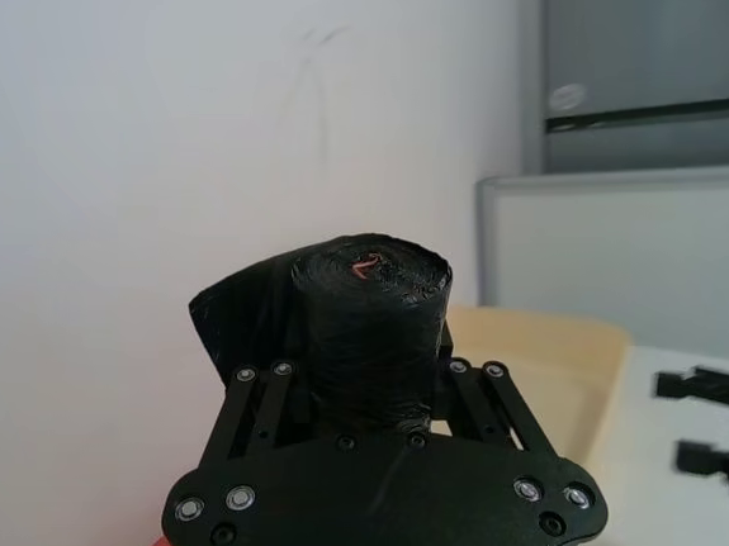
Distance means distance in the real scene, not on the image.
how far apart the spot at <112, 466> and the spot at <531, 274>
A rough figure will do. roughly 0.85 m
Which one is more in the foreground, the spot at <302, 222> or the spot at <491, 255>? the spot at <302, 222>
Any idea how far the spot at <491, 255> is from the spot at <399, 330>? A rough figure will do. roughly 0.89 m
